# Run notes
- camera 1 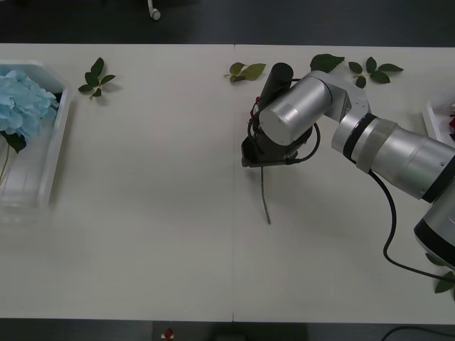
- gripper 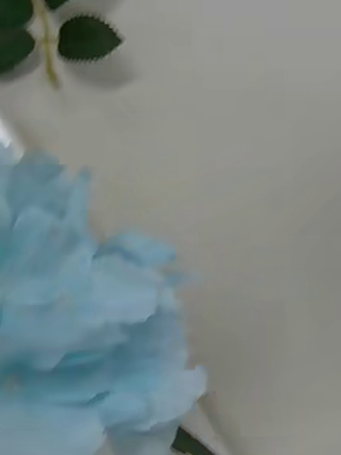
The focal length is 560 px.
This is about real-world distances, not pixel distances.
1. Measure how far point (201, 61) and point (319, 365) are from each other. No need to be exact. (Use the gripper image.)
22 cm
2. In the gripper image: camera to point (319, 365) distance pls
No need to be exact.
37 cm
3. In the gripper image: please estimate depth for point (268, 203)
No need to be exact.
38 cm
